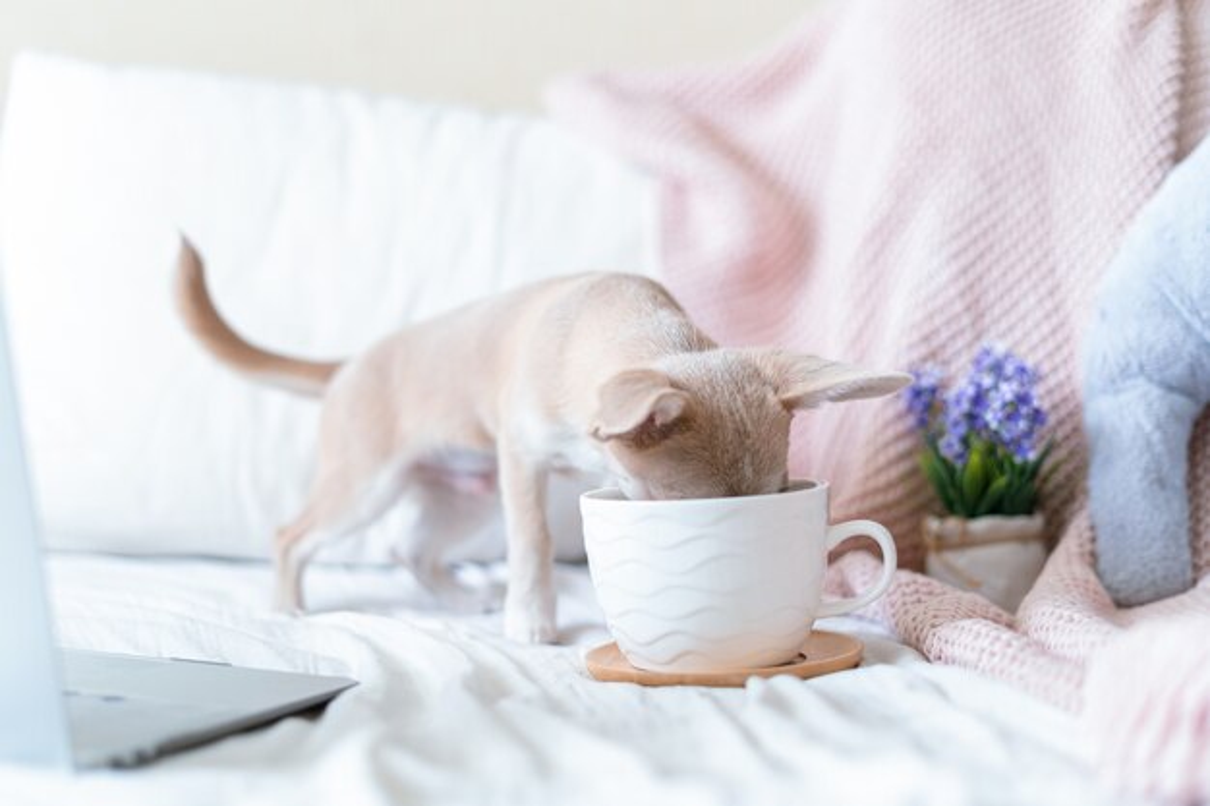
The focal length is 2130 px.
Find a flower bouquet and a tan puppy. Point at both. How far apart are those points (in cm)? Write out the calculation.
Flower bouquet: at (982, 474), depth ≈ 124.0 cm
Tan puppy: at (530, 418), depth ≈ 119.9 cm
Offset in the image plane ≈ 26.4 cm
Depth offset = 124.0 − 119.9 = 4.1 cm
Distance = √(offset in the image plane² + depth offset²) = √(26.4² + 4.1²) = 26.7 cm
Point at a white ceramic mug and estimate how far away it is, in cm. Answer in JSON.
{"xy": [720, 575], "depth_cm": 100.1}
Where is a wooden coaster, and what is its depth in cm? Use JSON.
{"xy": [803, 667], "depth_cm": 101.4}
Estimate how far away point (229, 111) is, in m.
1.525
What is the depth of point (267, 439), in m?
1.457
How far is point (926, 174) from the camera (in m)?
1.338
